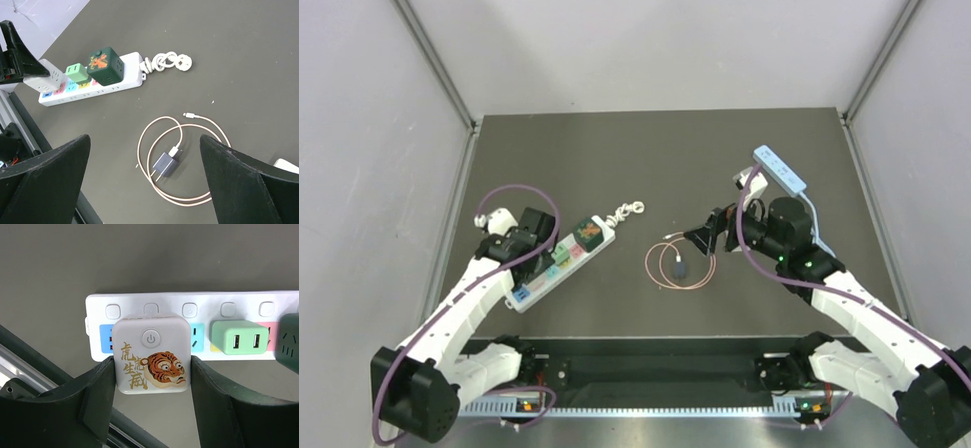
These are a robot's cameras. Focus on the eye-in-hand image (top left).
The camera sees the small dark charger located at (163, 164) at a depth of 30 centimetres.
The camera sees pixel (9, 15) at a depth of 58 centimetres.
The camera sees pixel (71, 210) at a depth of 11 centimetres.
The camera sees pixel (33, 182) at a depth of 7 centimetres.
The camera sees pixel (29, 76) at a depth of 38 centimetres.
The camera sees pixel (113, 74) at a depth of 38 centimetres.
